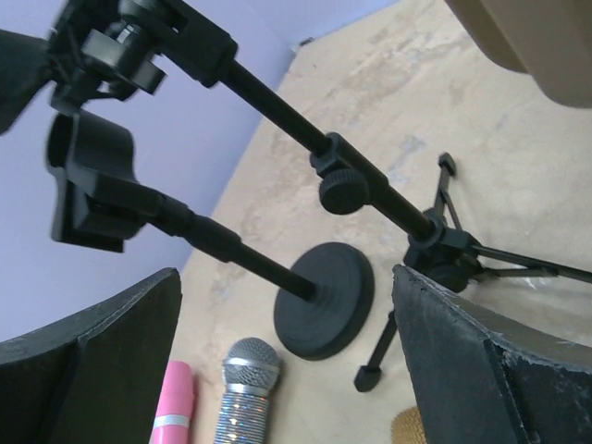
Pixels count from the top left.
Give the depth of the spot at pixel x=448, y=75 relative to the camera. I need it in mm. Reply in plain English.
It's about 400 mm away.
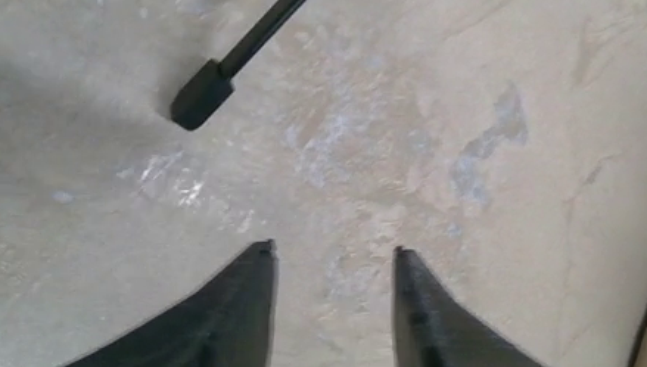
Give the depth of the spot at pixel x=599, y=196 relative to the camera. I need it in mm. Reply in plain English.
It's about 348 mm away.
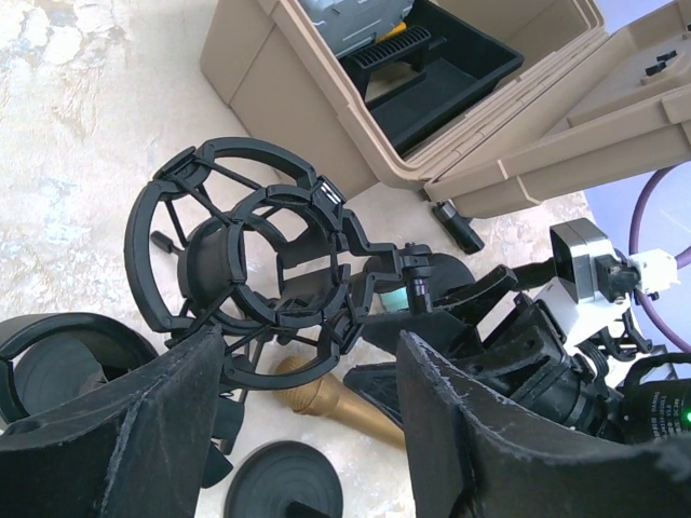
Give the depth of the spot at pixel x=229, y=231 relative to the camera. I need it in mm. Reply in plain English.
It's about 163 mm away.
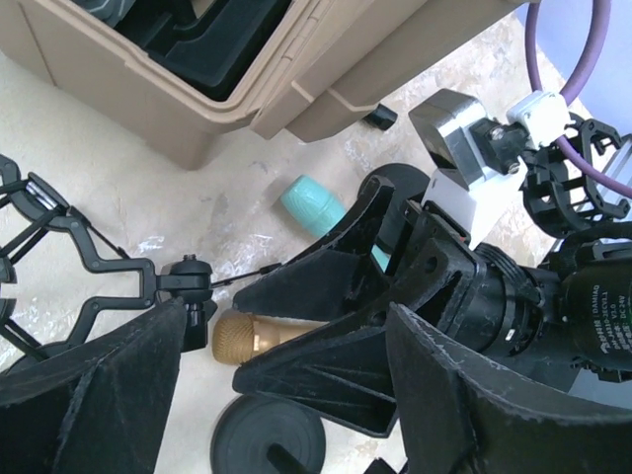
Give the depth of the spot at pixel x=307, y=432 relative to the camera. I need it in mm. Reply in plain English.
It's about 405 mm away.
